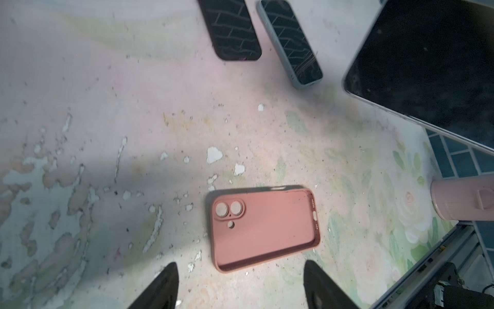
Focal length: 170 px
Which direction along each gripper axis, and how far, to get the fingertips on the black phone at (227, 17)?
Move the gripper 0.014 meters to the left, 0.156 meters up and 0.245 meters forward.
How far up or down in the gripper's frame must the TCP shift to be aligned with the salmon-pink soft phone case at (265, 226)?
Shift 0.066 meters down.
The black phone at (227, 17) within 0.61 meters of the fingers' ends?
Yes.
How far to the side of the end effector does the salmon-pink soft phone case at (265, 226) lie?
Probably 0.032 meters to the right.
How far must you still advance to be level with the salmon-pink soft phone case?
Close to 0.097 meters.
